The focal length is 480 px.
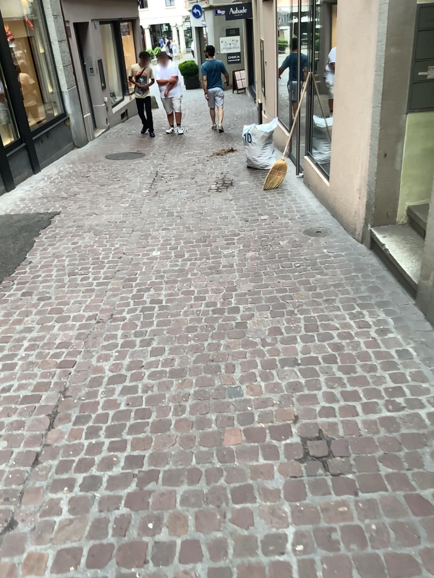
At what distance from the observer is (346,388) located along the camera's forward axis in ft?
7.87

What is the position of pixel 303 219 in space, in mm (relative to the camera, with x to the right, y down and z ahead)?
(884, -649, 4883)

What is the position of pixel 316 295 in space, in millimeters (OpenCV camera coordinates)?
(696, 91, 3326)

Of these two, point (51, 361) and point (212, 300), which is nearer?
point (51, 361)

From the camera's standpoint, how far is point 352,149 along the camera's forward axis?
400cm

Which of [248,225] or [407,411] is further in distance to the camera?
[248,225]

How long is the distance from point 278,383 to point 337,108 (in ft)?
9.70

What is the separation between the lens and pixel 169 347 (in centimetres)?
290

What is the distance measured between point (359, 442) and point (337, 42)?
354 centimetres

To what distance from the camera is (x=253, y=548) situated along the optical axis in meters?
1.68

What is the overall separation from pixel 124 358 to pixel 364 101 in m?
2.55

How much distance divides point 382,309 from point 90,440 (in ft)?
6.33

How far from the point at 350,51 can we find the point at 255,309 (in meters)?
2.28

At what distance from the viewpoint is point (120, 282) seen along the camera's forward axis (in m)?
3.82

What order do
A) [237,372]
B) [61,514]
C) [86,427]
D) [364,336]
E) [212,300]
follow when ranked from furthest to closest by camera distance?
[212,300] → [364,336] → [237,372] → [86,427] → [61,514]

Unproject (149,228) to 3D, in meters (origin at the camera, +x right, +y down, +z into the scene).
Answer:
(-0.69, -0.56, 4.95)

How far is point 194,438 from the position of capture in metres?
2.19

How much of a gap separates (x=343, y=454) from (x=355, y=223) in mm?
2534

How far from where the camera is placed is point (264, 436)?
84.9 inches

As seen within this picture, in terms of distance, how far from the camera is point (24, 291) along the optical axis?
3.80 metres

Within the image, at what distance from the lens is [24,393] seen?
2602 millimetres

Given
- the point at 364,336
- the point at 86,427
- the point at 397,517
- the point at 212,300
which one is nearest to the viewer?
the point at 397,517
